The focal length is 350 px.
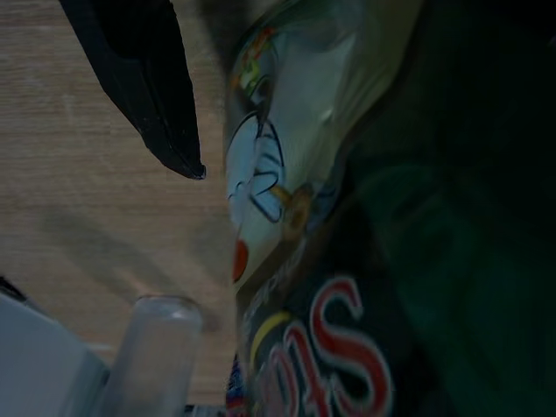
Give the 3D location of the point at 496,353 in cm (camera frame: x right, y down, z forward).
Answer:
(3.2, 2.1, 5.0)

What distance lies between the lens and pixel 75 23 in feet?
0.204

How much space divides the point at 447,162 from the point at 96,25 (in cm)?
7.2

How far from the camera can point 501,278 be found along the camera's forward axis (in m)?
0.047

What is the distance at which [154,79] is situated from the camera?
72 mm

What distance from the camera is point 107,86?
0.238 feet

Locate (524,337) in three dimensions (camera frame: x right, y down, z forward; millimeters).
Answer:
(32, 17, 44)

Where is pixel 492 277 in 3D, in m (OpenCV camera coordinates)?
(0.031, 0.010, 0.049)

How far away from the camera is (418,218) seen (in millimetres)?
67

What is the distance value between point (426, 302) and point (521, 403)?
1.9 cm

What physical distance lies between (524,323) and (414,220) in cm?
2.7

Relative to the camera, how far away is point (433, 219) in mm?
63

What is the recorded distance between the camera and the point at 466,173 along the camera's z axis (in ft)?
0.229

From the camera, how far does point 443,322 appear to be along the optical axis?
0.060m

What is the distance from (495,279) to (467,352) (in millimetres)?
15

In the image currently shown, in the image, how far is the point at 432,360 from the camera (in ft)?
0.195
